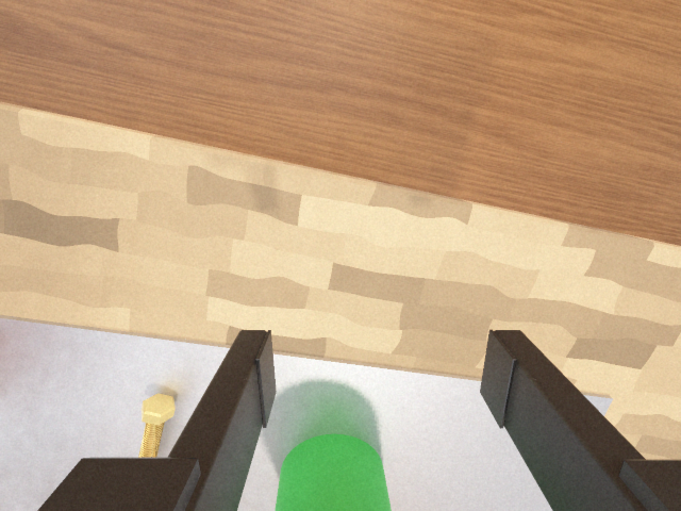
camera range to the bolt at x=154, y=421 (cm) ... 17.6
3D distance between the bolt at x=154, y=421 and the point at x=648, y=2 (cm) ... 114.3
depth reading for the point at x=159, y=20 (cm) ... 67.9
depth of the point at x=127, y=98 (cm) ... 72.0
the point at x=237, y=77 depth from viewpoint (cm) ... 71.7
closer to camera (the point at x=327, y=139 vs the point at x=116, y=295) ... point at x=116, y=295
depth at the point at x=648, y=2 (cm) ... 70.9
